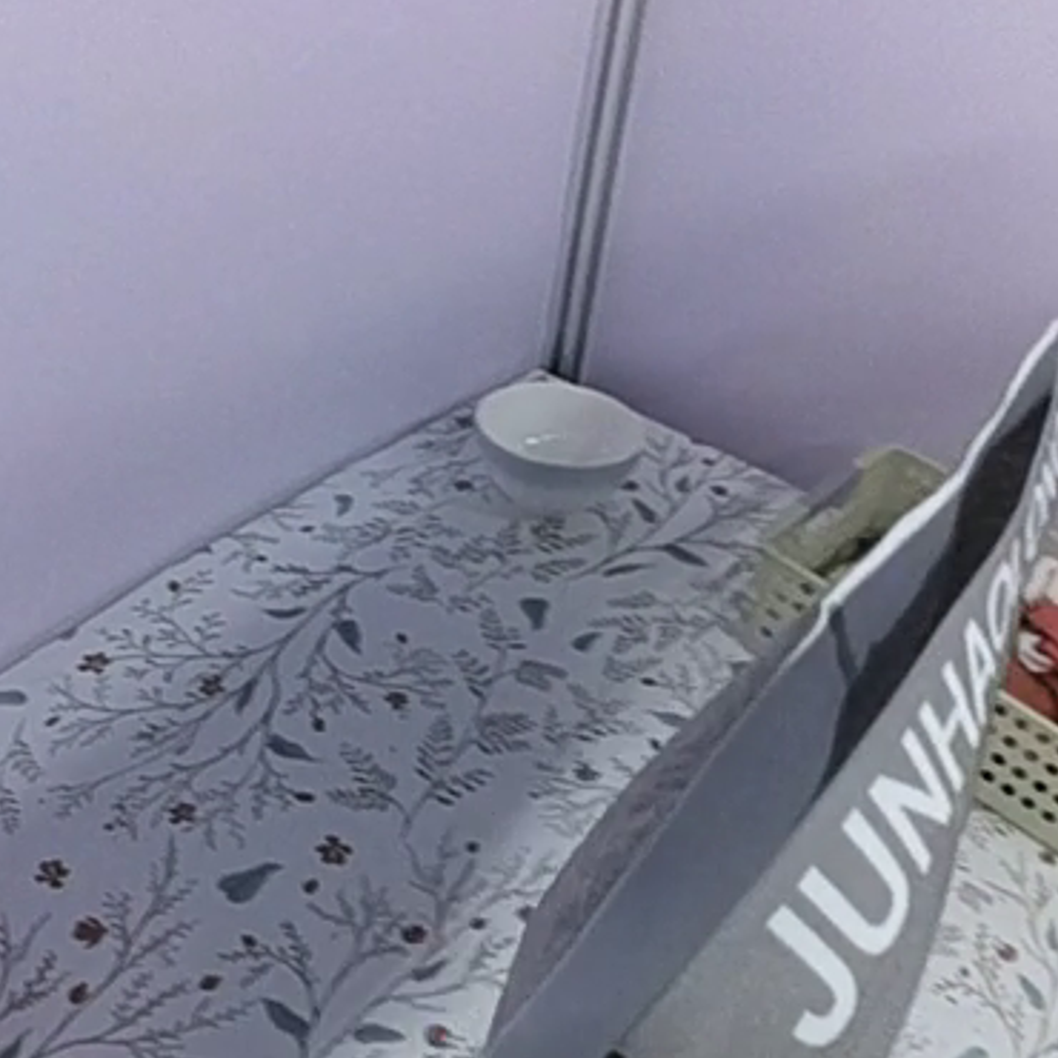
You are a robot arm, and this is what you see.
Tell me how wide the small white bowl is. A rough figure will do. Answer: About 0.11 metres.
Please tell me the depth of the small white bowl as seen from the camera. A rough figure will do. Answer: About 0.65 metres.
